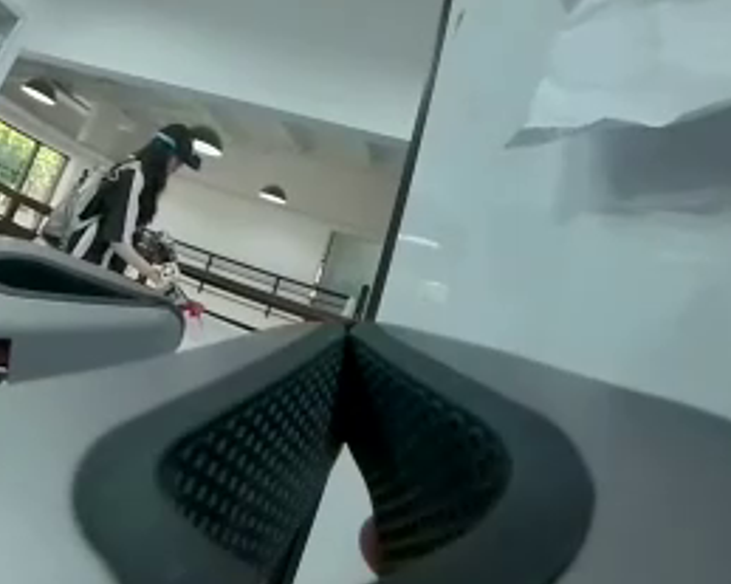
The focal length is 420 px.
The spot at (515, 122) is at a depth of eleven inches.
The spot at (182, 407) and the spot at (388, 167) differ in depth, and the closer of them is the spot at (182, 407).
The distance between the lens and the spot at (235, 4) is one hundred seven inches.
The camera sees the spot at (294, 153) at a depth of one hundred eighty-two inches.
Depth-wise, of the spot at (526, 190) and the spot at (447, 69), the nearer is the spot at (526, 190).
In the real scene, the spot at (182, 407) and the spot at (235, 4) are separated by one hundred forty-one inches, point to point.
